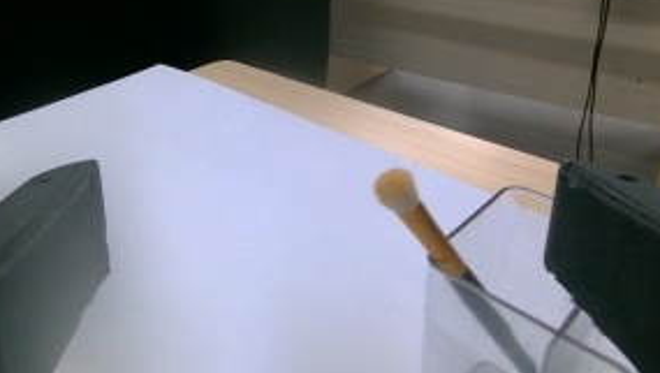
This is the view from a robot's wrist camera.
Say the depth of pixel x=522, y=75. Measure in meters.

1.479 meters

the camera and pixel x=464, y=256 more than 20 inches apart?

no

